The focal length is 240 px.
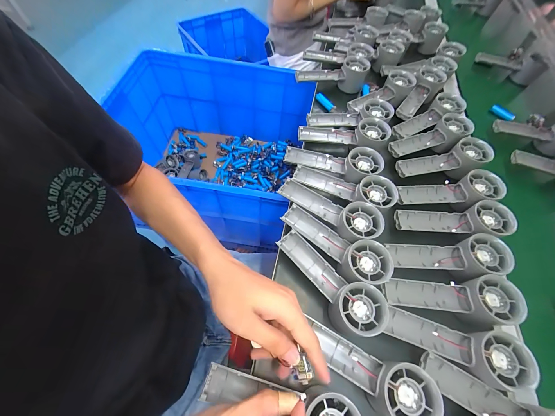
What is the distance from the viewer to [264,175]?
2.954ft

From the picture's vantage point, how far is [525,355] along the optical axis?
25.4cm

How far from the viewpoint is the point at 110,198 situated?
0.891ft

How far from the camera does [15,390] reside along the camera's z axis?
0.19m

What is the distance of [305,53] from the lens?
56.9 centimetres

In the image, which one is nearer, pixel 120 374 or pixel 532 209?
pixel 120 374

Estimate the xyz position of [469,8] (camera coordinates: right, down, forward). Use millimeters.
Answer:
(628, -656, 779)

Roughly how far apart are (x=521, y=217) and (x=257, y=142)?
2.653 ft

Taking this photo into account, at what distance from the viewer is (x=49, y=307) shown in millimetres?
206

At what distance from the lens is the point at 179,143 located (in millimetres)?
928

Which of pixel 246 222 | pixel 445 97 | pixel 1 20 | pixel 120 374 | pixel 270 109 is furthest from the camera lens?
pixel 270 109

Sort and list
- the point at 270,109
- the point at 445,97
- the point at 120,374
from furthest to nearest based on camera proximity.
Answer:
the point at 270,109 → the point at 445,97 → the point at 120,374

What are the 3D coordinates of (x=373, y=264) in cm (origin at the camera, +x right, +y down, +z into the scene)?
(12.5, 7.3, 31.1)

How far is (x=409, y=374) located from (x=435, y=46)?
743mm

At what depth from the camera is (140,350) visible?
0.30m

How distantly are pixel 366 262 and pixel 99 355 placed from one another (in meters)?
0.32

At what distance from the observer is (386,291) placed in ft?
1.04

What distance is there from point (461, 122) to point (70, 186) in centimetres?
59.8

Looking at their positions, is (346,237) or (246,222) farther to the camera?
(246,222)

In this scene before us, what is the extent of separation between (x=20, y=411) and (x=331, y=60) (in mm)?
726

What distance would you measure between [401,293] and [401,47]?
1.781 ft

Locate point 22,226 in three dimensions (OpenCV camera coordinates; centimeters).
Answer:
(-20.0, 1.4, 18.6)

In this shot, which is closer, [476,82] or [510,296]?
[510,296]
